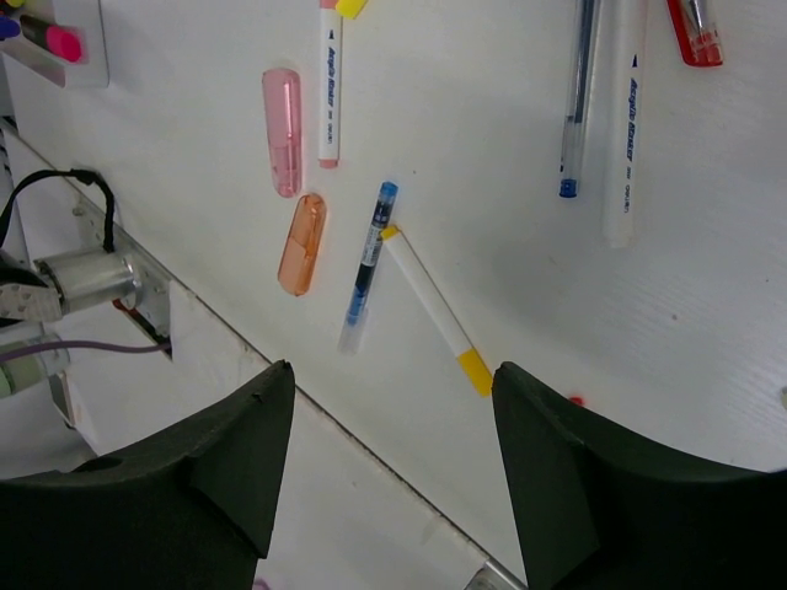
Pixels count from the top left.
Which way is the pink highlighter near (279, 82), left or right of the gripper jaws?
Going by the photo, left.
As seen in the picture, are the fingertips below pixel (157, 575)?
No.
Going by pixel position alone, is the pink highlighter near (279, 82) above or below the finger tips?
The pink highlighter near (279, 82) appears above the finger tips in the picture.
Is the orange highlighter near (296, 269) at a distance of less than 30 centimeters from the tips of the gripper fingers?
Yes.
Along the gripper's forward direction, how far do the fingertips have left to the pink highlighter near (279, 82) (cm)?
About 23.3 centimeters along the axis.
